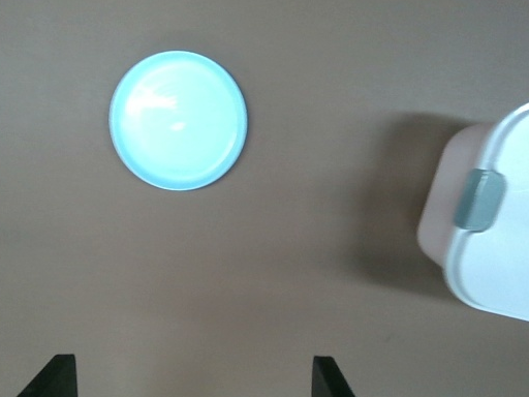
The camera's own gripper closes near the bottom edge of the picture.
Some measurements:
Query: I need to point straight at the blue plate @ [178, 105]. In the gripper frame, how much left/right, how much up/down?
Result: left 1.8 inches, up 7.6 inches
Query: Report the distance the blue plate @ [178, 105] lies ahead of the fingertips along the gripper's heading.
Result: 15.9 inches
